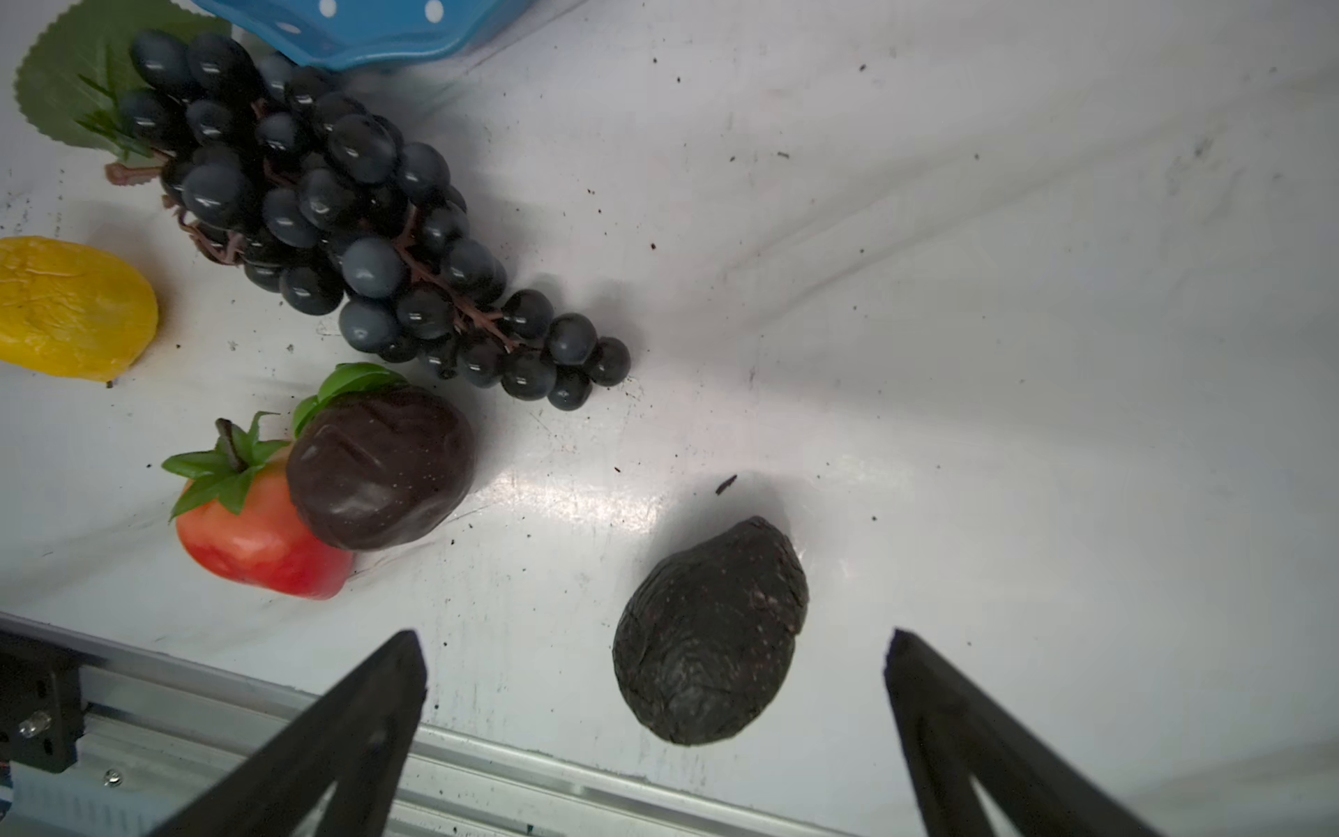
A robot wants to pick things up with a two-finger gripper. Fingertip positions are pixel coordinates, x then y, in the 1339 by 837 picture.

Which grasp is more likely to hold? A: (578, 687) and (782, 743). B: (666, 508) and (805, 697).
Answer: B

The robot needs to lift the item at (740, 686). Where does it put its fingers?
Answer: [[605, 607], [818, 644]]

